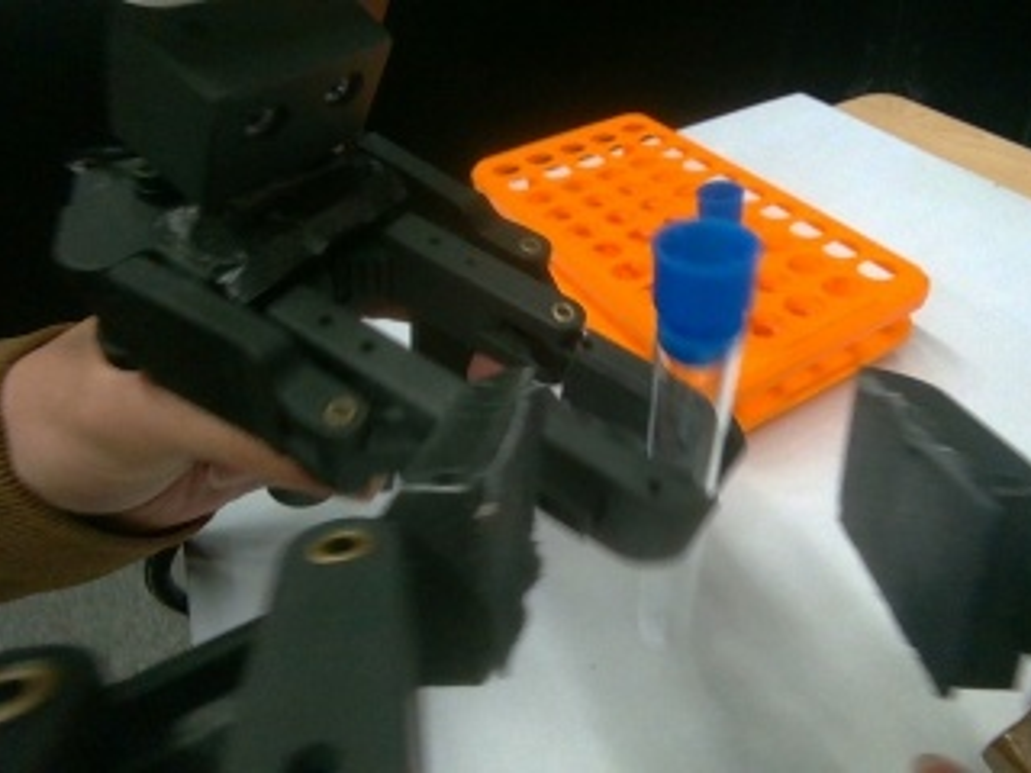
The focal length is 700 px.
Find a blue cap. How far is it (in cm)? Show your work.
Position in the image: (703, 249)
Opposite edges: (707, 220), (707, 362)
Apparent size = 362 - 220 = 142 px
Physical size ~ 2.2 cm
Distance from the camera = focal length * physical size / apparent size = 700 * 2.2 / 142 = 10.8 cm
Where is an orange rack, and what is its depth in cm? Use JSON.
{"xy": [604, 181], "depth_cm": 39.2}
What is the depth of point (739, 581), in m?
0.257
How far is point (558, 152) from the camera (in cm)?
42.3
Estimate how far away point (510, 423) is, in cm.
8.2
